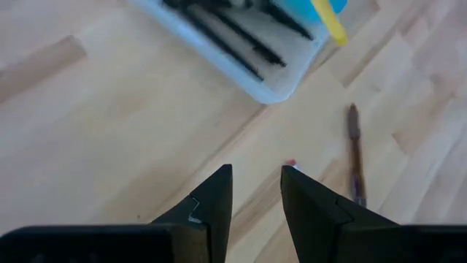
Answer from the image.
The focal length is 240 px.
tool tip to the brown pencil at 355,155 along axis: 16.7 cm
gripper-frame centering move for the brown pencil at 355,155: right 13.7 cm, down 6.7 cm
